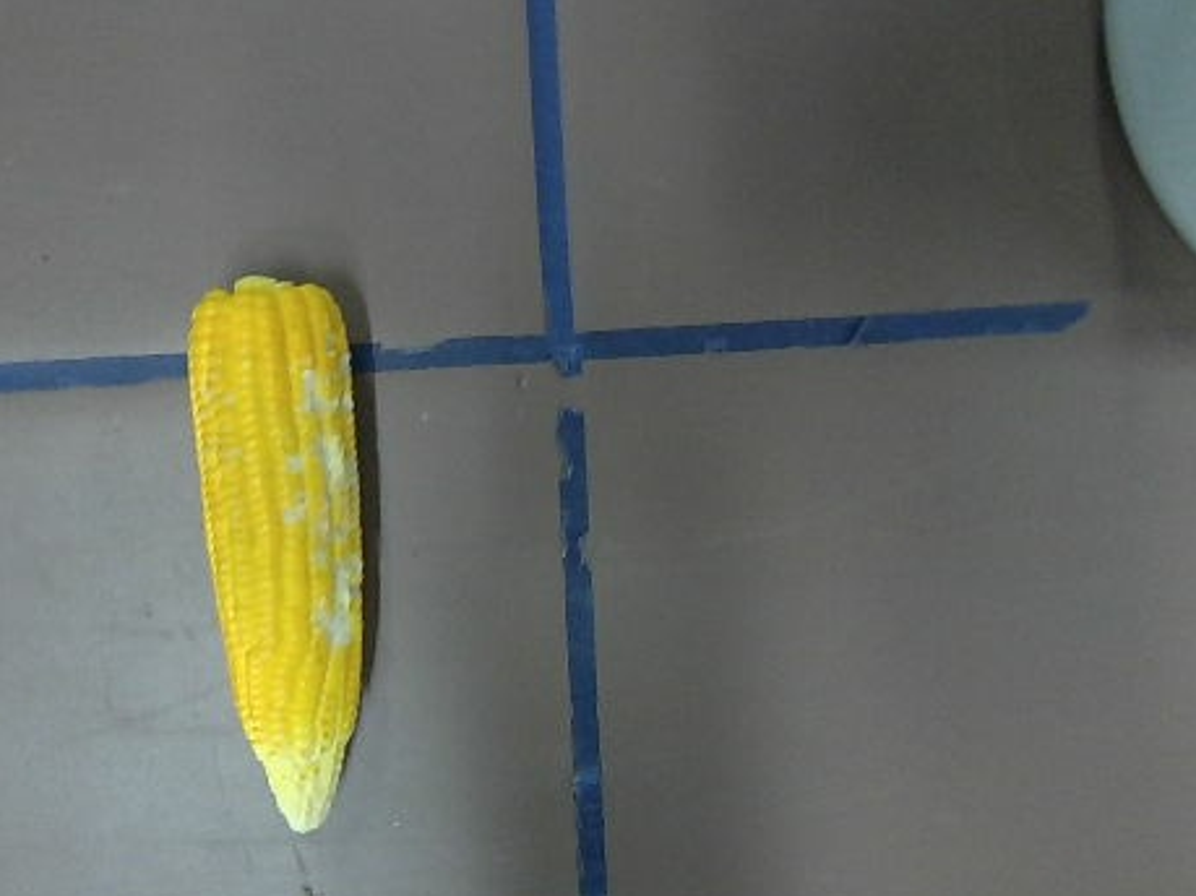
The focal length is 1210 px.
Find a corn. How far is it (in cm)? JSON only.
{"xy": [269, 345], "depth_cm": 36.9}
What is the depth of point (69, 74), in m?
0.402
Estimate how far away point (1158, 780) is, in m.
0.444
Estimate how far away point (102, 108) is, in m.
0.404
